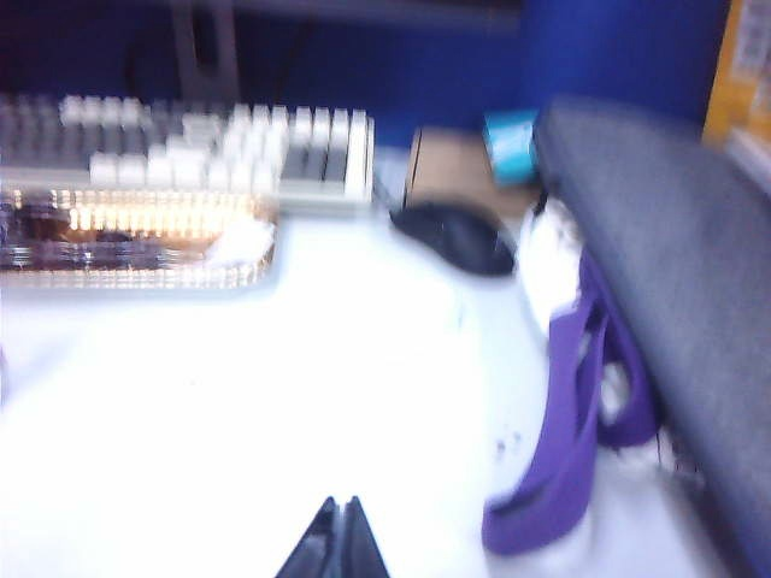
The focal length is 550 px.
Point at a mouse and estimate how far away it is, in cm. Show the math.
Location: (457, 235)
Endpoints: (415, 204), (513, 267)
Apparent size = √((513 - 415)² + (267 - 204)²) = 117 px
Physical size ≈ 10.1 cm
Distance from the camera = focal length · physical size / apparent size = 550 · 10.1 / 117 = 47.5 cm
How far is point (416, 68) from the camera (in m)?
0.618
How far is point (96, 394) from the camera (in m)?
0.299
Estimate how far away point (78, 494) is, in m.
0.248
